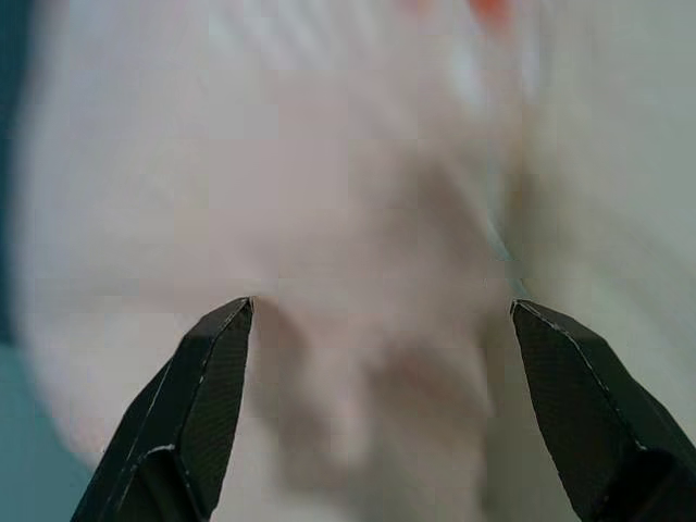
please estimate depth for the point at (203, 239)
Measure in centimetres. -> 12.9
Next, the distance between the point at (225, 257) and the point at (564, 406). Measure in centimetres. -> 9.5
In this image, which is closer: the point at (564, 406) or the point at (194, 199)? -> point at (564, 406)
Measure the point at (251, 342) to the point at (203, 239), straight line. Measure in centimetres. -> 3.4
